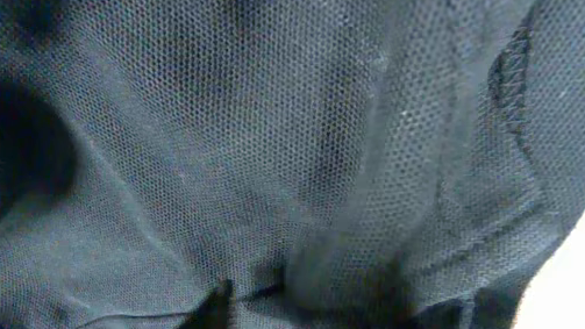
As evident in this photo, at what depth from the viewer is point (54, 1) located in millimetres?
67

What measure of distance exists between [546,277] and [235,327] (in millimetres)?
77

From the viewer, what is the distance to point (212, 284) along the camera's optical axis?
0.097 metres

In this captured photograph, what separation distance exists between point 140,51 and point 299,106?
3.0cm

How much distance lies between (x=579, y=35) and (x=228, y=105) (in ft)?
0.198

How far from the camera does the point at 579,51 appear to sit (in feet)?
0.195

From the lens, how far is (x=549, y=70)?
0.061m

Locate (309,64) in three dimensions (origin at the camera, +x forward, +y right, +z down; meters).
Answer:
(0.068, 0.003, -0.018)

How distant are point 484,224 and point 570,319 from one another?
38mm

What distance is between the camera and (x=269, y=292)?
0.312ft

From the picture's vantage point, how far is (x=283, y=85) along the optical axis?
0.070 m

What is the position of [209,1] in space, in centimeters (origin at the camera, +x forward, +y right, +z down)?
(6.4, -1.4, -2.8)

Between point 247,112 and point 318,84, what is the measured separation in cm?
1.4

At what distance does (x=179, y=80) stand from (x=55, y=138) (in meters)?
0.037

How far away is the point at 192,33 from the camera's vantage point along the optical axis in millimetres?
66

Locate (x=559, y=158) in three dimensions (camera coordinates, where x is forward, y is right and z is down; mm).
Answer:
(67, 50, -1)

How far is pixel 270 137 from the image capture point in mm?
73

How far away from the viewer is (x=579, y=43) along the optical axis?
5.9 centimetres
